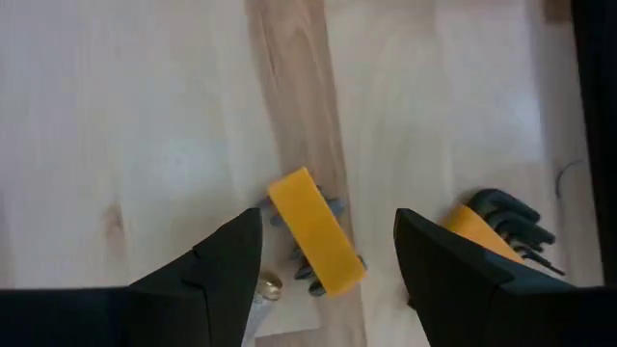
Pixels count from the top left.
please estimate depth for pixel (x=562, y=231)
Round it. Approximately 13 cm
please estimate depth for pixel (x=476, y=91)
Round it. Approximately 13 cm
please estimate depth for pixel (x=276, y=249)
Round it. Approximately 13 cm
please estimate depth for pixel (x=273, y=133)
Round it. Approximately 13 cm
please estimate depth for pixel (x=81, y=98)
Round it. Approximately 13 cm
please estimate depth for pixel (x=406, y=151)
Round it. Approximately 13 cm
